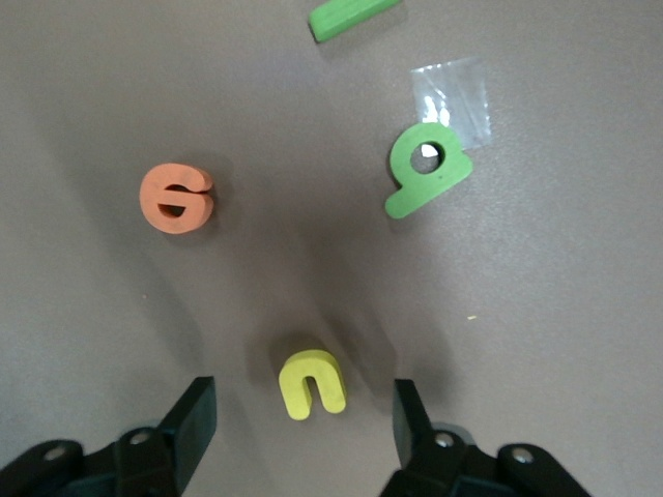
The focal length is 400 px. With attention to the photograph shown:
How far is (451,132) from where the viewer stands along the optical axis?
0.439 ft

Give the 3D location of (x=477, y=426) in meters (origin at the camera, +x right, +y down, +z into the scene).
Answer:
(0.057, 0.070, 0.158)

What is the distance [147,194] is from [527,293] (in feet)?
0.470

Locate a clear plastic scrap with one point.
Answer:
(451, 98)

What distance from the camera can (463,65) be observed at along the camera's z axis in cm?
13.6

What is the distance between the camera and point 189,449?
4.97 inches

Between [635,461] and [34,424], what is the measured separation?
0.817 feet

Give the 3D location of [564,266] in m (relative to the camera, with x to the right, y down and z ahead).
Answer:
(0.084, 0.006, 0.145)

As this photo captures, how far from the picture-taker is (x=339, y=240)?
0.491 ft

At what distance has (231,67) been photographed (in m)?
0.142

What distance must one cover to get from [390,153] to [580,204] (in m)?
0.070

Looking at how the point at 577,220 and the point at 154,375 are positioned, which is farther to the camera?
the point at 154,375

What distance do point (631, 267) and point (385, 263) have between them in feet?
0.289

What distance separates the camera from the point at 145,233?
0.509 feet

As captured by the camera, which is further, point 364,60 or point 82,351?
point 82,351

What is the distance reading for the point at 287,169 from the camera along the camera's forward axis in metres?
0.147

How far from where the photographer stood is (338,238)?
0.491 feet
